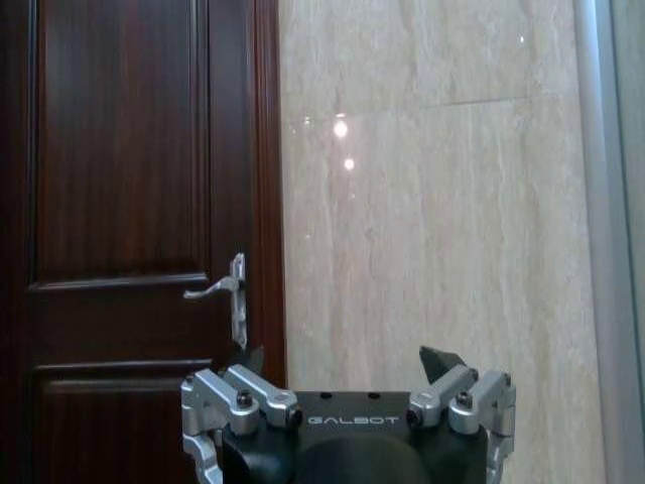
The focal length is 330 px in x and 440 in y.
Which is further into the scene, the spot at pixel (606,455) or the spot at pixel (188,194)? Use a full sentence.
In this photo, of the spot at pixel (606,455) and the spot at pixel (188,194), the more distant one is the spot at pixel (188,194).
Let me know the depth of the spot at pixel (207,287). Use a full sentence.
The spot at pixel (207,287) appears at a camera distance of 68.9 centimeters.
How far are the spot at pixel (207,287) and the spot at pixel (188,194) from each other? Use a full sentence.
The actual distance between the spot at pixel (207,287) and the spot at pixel (188,194) is close to 15.9 centimeters.
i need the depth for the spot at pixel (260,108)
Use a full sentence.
From where the picture was taken, the spot at pixel (260,108) is about 57.8 centimeters away.
